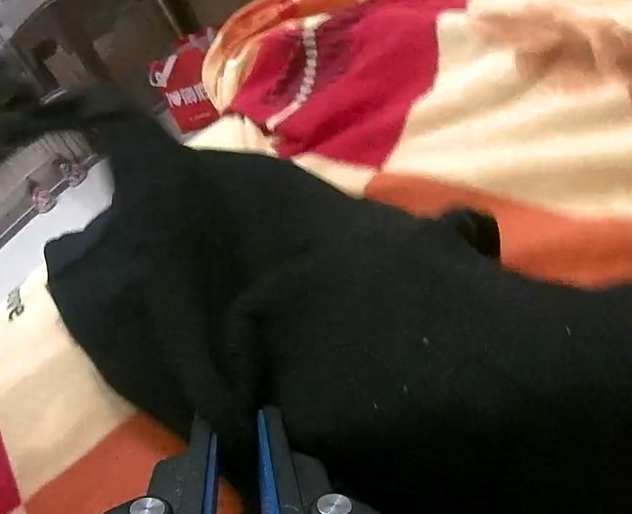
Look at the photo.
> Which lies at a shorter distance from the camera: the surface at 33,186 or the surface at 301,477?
the surface at 301,477
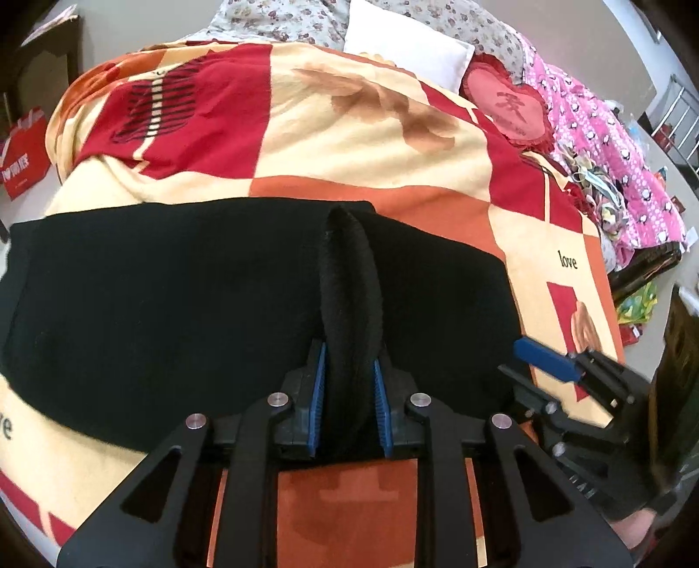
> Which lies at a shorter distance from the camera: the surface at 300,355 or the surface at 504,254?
the surface at 300,355
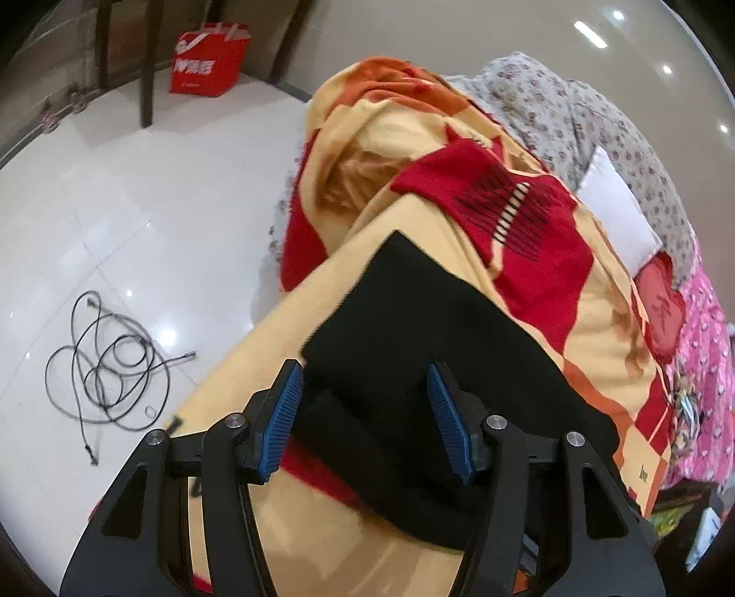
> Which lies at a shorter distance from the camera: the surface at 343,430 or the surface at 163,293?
the surface at 343,430
